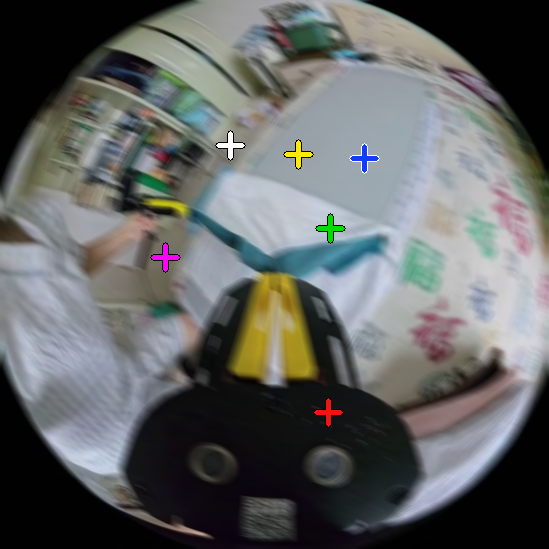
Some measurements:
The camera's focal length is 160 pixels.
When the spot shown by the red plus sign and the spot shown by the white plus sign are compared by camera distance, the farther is the spot shown by the white plus sign.
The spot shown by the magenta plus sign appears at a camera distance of 206.7 cm.
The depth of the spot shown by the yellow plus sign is 49.8 cm.
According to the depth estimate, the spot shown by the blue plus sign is 39.4 cm from the camera.
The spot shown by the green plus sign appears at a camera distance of 40.3 cm.
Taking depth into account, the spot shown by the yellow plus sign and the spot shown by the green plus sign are 35.5 cm apart.
